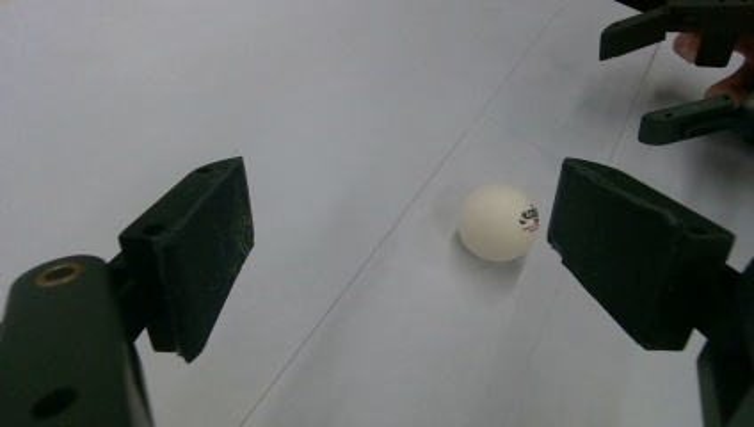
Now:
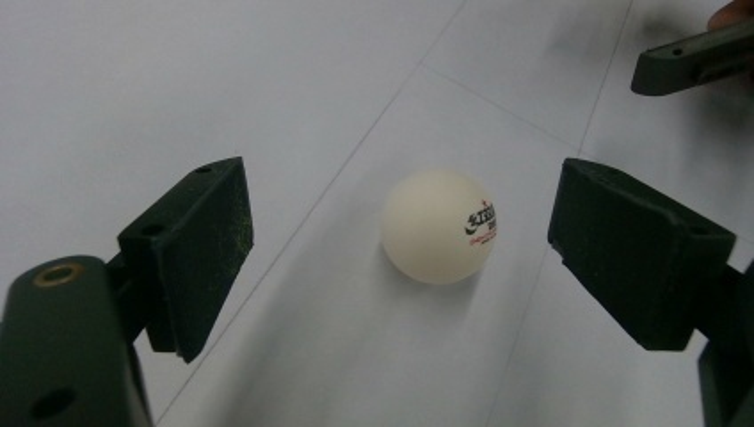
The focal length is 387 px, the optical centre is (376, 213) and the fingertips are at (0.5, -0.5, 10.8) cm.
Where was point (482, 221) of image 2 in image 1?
[530, 217]
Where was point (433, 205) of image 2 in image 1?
[497, 204]
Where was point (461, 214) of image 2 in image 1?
[516, 210]
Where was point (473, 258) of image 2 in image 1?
[523, 242]
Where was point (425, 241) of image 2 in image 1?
[491, 226]
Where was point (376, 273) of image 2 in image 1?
[451, 253]
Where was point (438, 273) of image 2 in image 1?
[497, 251]
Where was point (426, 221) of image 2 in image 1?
[492, 213]
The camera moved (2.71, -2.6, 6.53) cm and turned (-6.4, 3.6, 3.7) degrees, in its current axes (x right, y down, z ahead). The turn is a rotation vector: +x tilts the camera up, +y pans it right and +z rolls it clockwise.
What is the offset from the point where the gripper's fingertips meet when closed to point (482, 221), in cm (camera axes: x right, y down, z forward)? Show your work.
Match in image 1: (530, 217)
Lens distortion: small
With the camera's turn undone = (530, 217) rotated by (6.4, -3.6, -3.7) degrees = (502, 165)
Disparity in y = 165 − 221 = -56 px
Pixels from centre = 165 − 213 = -48 px
Depth = (focal length × move down − pixels from centre × move ahead) / disparity = (387 × (-2.6) − (-48) × 6.53) / (-56) = (-1006.2 − (-313.44)) / (-56) = -692.76 / (-56) = 12.4 cm
Right of the camera = (x − centre x) × depth / focal length = (482 − 376) × 12.4 / 387 = 3.4 cm
Down from the camera = (y − centre y) × depth / focal length = (221 − 213) × 12.4 / 387 = 0.3 cm
Offset = (right, down, depth) − fingertips = (3.4, 0.3, 12.4) − (0.5, -0.5, 10.8) = (2.9, 0.8, 1.6) cm
Between the fingers? maybe
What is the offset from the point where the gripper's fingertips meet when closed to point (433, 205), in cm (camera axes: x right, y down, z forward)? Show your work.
Match in image 1: (497, 204)
Lens distortion: small
With the camera's turn undone = (497, 204) rotated by (6.4, -3.6, -3.7) degrees = (470, 154)
Disparity in y = 154 − 205 = -51 px
Pixels from centre = 154 − 213 = -59 px
Depth = (focal length × move down − pixels from centre × move ahead) / disparity = (387 × (-2.6) − (-59) × 6.53) / (-51) = (-1006.2 − (-385.27)) / (-51) = -620.93 / (-51) = 12.2 cm
Right of the camera = (x − centre x) × depth / focal length = (433 − 376) × 12.2 / 387 = 1.8 cm
Down from the camera = (y − centre y) × depth / focal length = (205 − 213) × 12.2 / 387 = -0.3 cm
Offset = (right, down, depth) − fingertips = (1.8, -0.3, 12.2) − (0.5, -0.5, 10.8) = (1.3, 0.2, 1.4) cm
Between the fingers? maybe
